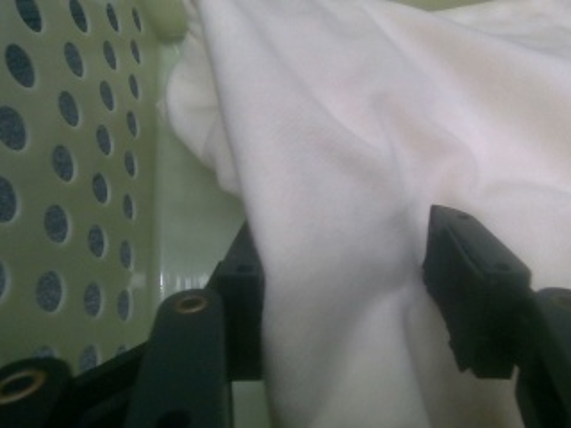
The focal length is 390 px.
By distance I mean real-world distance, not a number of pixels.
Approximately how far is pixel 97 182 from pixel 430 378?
0.099 meters

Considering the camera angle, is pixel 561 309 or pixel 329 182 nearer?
pixel 561 309

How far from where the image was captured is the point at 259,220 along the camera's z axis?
0.286 ft

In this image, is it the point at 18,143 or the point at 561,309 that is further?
the point at 18,143

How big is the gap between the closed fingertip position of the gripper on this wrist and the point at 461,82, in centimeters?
6.0

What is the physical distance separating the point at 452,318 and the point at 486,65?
0.261 feet

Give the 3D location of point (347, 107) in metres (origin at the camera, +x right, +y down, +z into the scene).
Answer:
(0.017, -0.029, 0.105)

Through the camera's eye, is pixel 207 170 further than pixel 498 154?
Yes

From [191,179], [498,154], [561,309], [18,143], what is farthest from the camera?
[191,179]

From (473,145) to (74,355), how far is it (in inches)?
4.55

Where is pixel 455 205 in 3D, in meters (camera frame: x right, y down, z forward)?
(0.046, -0.002, 0.101)

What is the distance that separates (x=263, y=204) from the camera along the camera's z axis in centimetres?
8.8

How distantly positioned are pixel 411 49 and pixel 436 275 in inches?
3.09

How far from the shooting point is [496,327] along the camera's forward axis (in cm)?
6.9

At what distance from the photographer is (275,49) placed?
10.6cm

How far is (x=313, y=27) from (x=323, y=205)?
0.065 m

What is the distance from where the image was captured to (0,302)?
0.073 metres

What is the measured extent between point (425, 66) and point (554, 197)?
5.7 cm

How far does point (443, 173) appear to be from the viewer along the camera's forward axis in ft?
0.342

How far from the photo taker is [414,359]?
0.280ft

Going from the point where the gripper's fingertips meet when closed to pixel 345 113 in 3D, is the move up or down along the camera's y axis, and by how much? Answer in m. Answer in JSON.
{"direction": "up", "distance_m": 0.035}

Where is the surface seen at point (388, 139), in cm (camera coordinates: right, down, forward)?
(2.8, -2.0, 10.3)

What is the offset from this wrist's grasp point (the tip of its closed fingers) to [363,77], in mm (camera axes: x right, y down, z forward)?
(3, -48, 1)

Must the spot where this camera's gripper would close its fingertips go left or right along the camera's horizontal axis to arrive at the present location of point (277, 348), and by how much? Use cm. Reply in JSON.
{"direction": "left", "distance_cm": 2.1}

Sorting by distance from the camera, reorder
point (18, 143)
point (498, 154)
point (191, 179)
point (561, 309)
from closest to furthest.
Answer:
point (561, 309) < point (18, 143) < point (498, 154) < point (191, 179)

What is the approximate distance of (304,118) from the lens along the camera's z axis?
0.308 ft

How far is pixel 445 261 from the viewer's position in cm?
8.3
